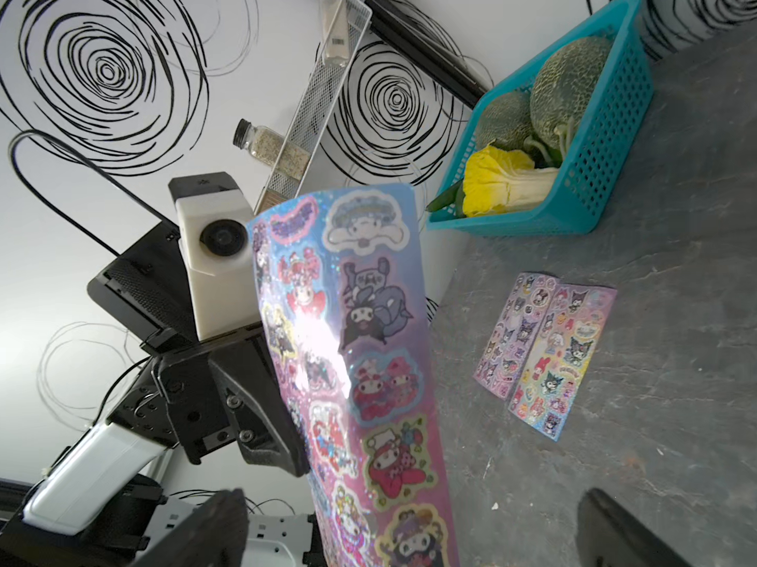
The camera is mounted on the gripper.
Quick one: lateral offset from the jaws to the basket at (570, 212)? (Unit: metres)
0.184 m to the right.

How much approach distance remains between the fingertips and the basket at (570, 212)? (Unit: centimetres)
~35.0 cm.

